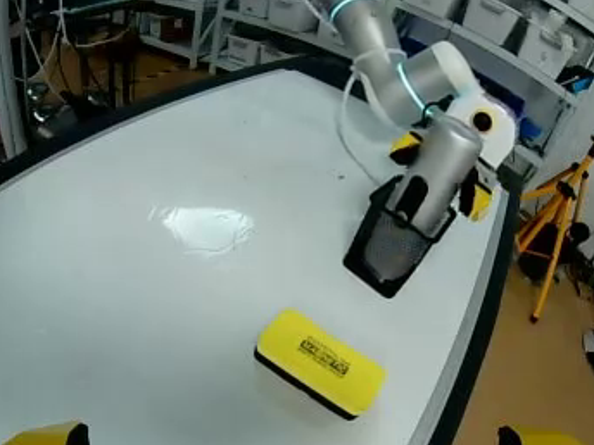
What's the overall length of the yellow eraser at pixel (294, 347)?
0.108 m
